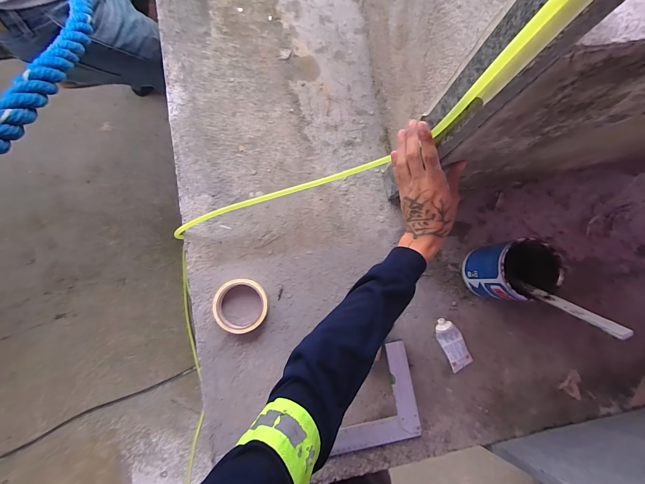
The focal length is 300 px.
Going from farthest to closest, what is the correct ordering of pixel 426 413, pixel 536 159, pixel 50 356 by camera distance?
pixel 50 356
pixel 426 413
pixel 536 159

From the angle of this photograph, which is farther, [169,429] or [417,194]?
[169,429]

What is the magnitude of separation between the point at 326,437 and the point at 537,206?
23.86 inches

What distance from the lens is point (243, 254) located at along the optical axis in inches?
21.72

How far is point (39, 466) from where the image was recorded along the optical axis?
3.857 ft

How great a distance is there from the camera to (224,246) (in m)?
0.560

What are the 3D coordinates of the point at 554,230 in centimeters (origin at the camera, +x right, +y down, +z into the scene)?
(48.1, -2.4, 61.5)

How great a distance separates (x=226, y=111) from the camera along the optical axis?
0.594 meters

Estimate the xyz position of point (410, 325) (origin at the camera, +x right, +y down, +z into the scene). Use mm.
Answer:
(167, 159, 564)

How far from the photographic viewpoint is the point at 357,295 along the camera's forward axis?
385 millimetres

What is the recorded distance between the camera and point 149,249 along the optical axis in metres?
1.260

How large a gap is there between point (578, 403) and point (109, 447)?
1509 mm

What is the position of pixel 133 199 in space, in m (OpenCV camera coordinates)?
(-0.789, -0.178, 1.230)

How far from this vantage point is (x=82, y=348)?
1.128 meters

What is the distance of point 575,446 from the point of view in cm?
47.9

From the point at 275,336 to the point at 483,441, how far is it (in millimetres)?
422

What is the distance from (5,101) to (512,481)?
178.7 cm

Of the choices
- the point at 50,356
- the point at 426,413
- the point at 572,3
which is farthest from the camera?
the point at 50,356

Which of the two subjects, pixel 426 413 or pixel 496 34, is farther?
pixel 426 413

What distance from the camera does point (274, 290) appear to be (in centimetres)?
55.2

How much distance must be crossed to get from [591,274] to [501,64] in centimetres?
57.6

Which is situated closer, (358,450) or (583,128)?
(583,128)

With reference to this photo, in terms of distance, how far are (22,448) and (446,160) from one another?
1.796m
